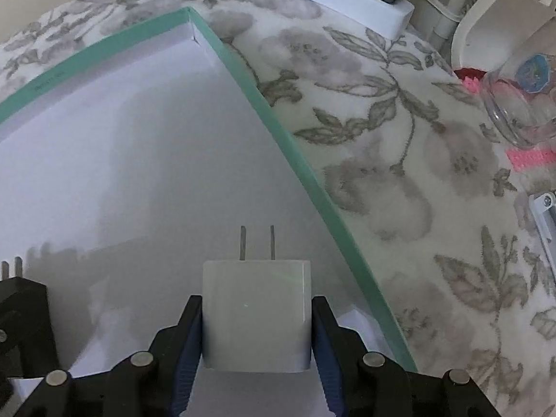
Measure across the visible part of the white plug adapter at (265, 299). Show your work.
Actual size ≈ 3.9 cm
Edges: (203, 299), (310, 299)
Size in the image = 310 − 203 = 107 px
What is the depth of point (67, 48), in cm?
19.8
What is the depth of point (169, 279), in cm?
13.5
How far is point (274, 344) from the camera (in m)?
0.098
